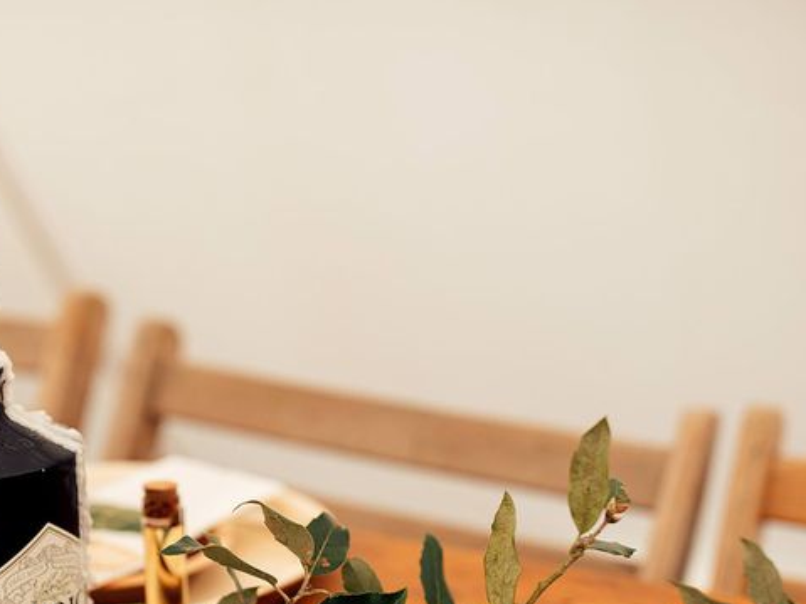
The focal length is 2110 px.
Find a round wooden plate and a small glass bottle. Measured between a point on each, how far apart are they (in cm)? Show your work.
Round wooden plate: pixel (206, 571), depth ≈ 115.6 cm
Small glass bottle: pixel (162, 564), depth ≈ 105.7 cm
Difference in the image plane ≈ 2.3 cm
Depth difference = 115.6 - 105.7 = 9.9 cm
Straight-line distance = √(difference in the image plane² + depth difference²) = √(2.3² + 9.9²) = 10.2 cm
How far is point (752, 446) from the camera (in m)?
1.330
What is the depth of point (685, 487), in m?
1.352
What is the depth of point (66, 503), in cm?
92.5
